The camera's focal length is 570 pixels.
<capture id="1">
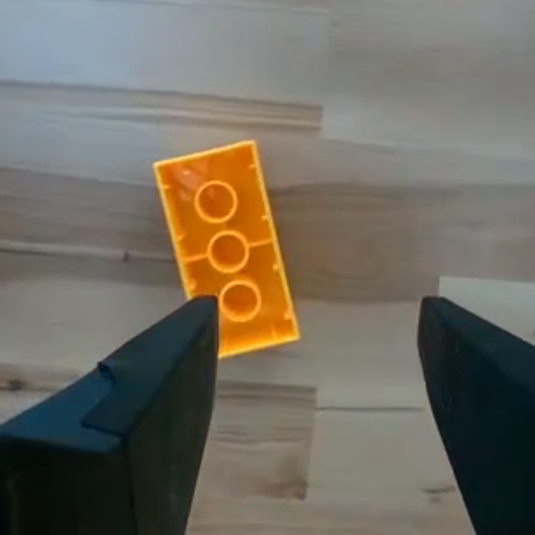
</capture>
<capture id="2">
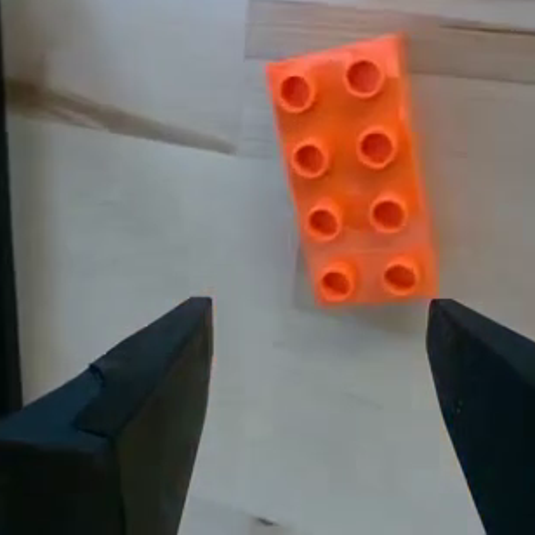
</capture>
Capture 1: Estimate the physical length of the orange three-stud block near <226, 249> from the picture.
6.4 centimeters.
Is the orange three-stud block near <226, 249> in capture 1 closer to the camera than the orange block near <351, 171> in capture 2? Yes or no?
No.
